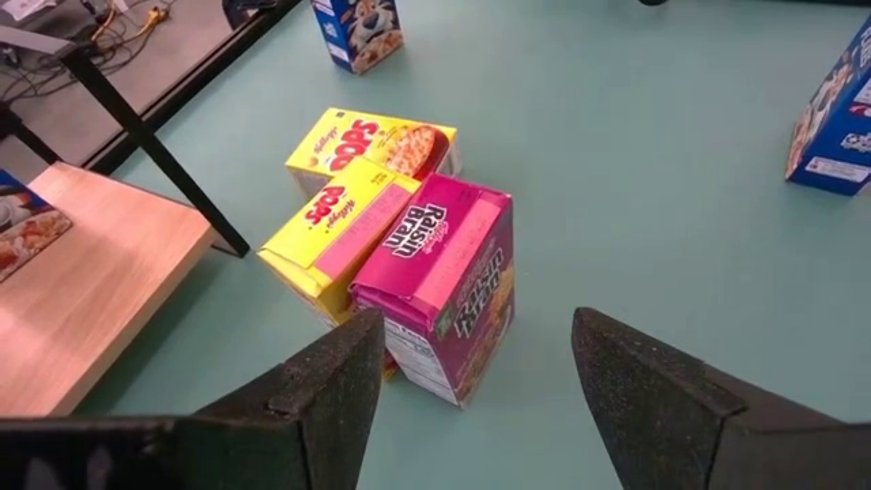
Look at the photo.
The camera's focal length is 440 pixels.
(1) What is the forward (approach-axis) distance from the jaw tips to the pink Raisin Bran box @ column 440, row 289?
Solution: about 2.4 inches
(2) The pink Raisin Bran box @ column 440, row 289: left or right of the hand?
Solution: left
